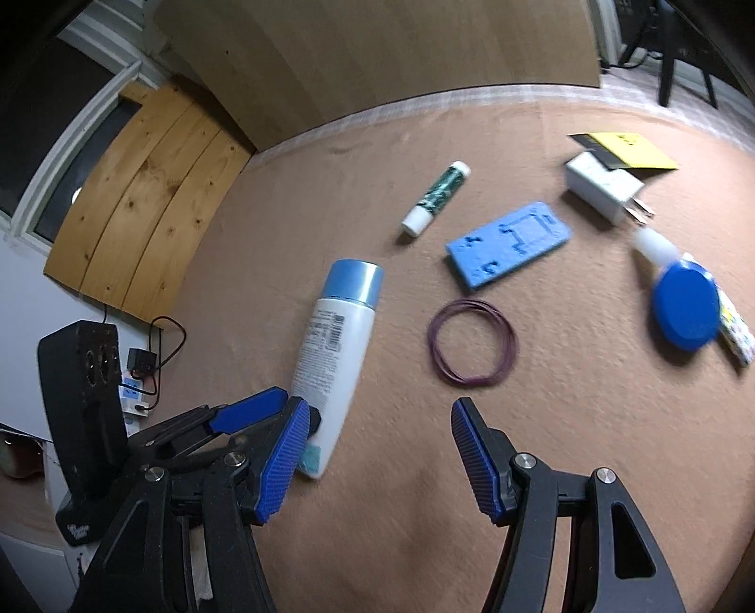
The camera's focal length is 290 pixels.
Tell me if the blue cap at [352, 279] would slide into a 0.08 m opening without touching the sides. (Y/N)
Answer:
Y
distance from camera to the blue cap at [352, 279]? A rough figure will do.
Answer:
roughly 0.18 m
